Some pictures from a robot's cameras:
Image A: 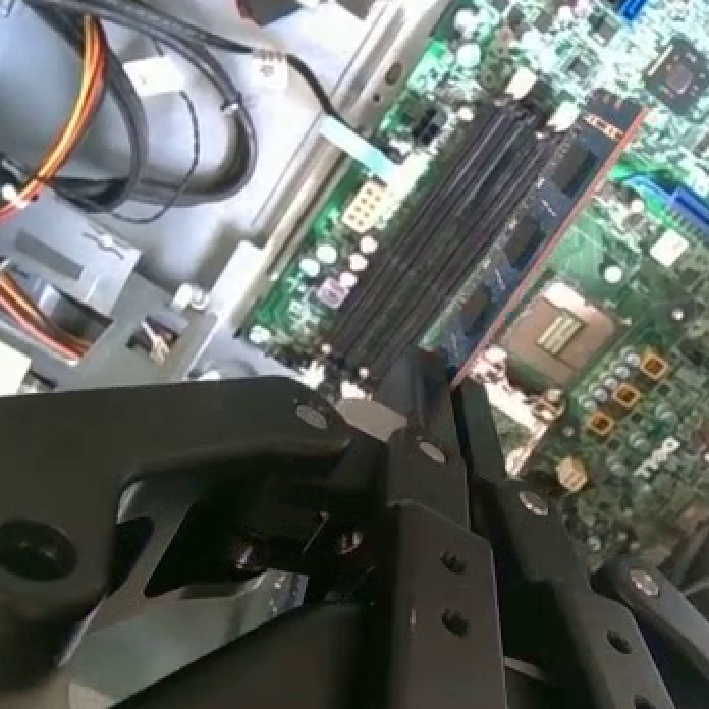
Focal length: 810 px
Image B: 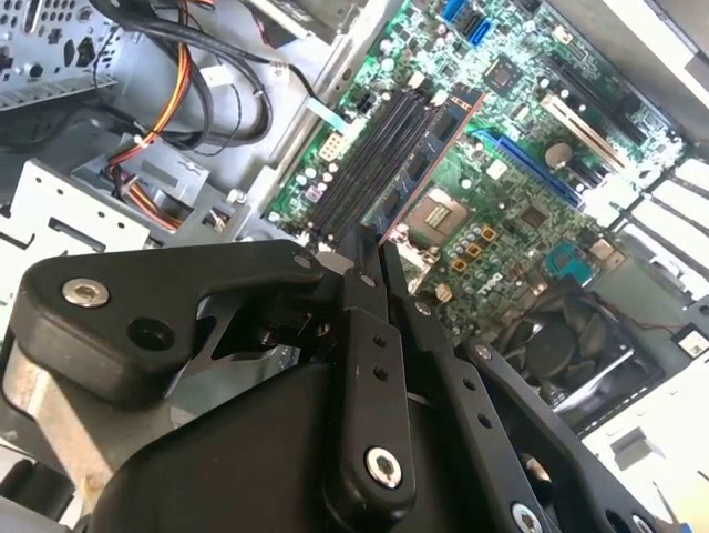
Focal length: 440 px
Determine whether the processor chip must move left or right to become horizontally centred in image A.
left

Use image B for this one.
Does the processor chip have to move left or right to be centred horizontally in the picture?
left

